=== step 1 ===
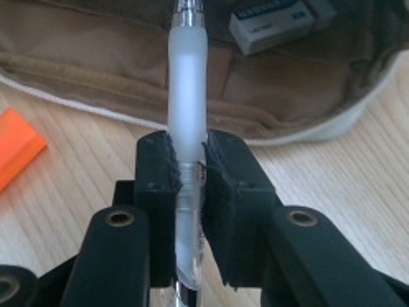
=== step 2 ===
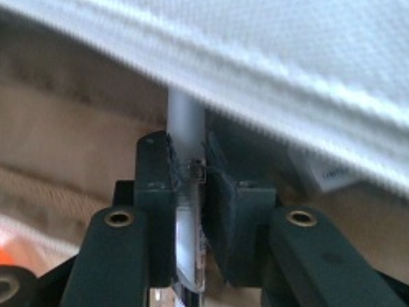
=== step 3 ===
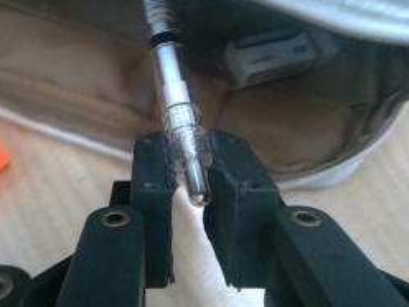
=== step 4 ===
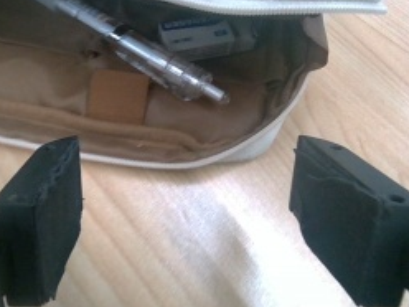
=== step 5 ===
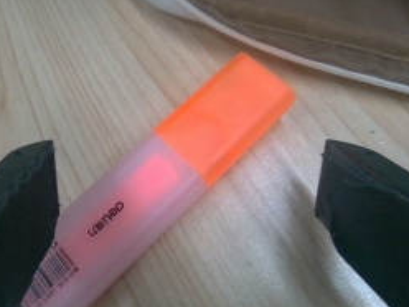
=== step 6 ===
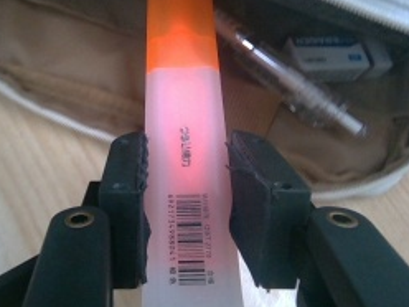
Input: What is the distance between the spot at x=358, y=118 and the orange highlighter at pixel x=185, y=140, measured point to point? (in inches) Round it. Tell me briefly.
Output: roughly 4 inches
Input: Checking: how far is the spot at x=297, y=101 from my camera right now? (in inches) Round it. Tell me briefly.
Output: Approximately 6 inches.
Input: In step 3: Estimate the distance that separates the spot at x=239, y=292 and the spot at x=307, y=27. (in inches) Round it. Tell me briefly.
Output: They're about 4 inches apart.
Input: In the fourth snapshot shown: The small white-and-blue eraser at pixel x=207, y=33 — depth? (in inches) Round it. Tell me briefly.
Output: The camera is 6 inches from the small white-and-blue eraser at pixel x=207, y=33.
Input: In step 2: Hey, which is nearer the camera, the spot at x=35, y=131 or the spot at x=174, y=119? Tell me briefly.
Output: Looks like the spot at x=174, y=119.
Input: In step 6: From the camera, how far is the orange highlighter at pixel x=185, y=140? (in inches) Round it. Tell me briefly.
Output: The camera is 3 inches from the orange highlighter at pixel x=185, y=140.
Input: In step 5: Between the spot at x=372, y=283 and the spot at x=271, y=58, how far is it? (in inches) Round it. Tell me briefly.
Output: roughly 3 inches
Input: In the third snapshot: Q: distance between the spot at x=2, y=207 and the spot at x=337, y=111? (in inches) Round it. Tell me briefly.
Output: 5 inches or so.
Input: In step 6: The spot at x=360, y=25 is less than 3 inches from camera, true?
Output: no
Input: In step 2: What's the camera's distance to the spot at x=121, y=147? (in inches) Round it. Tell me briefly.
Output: Close to 5 inches.
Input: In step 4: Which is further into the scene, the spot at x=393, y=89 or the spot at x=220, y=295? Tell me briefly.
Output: I think the spot at x=393, y=89.
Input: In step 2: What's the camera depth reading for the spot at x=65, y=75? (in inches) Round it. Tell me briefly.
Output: 5 inches.
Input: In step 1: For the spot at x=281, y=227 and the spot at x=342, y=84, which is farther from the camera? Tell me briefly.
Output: The spot at x=342, y=84 is the more distant one.
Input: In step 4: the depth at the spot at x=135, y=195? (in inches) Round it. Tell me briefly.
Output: Around 6 inches.
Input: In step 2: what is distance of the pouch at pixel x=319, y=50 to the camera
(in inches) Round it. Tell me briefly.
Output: That's 2 inches.
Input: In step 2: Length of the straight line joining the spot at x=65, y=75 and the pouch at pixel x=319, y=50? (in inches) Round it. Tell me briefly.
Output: I get 4 inches.
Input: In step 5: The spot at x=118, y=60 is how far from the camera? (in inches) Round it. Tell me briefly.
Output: Approximately 5 inches.
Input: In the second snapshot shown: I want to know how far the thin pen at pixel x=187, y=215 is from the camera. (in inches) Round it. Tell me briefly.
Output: It's roughly 4 inches from the lens.
